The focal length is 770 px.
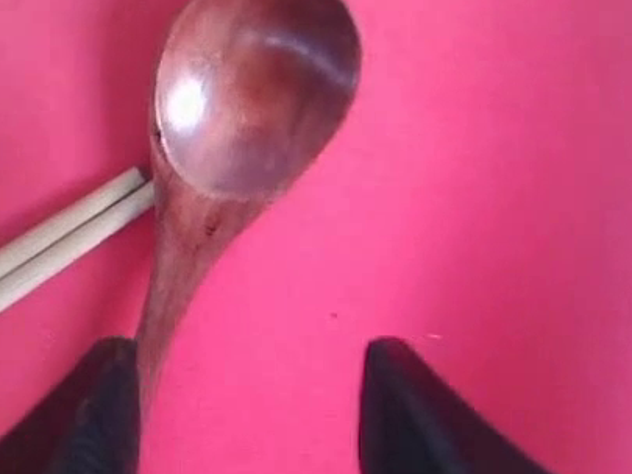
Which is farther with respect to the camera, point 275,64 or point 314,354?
point 314,354

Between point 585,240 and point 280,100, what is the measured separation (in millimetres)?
74

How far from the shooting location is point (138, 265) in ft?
0.574

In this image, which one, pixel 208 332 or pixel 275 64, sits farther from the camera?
pixel 208 332

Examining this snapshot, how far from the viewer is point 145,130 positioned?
0.541 feet

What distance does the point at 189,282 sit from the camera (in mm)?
170

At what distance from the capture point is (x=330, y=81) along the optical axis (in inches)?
6.19

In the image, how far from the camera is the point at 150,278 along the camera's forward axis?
173mm

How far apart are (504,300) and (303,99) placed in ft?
0.214

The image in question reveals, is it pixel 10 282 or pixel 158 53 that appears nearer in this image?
pixel 158 53

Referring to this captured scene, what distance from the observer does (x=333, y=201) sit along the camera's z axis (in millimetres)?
172

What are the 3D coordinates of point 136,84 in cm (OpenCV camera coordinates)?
(-3.9, -3.3, 16.2)

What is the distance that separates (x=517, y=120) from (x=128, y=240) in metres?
0.089

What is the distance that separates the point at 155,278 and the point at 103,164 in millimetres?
28

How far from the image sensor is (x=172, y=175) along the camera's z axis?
0.160 meters

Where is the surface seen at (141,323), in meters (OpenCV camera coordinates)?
(-0.040, 0.020, 0.175)

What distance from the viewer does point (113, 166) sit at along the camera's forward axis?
167 millimetres

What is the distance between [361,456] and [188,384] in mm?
73

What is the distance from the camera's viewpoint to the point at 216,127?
0.159 m

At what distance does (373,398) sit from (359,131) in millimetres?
72

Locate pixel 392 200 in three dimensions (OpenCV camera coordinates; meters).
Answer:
(0.017, -0.008, 0.172)
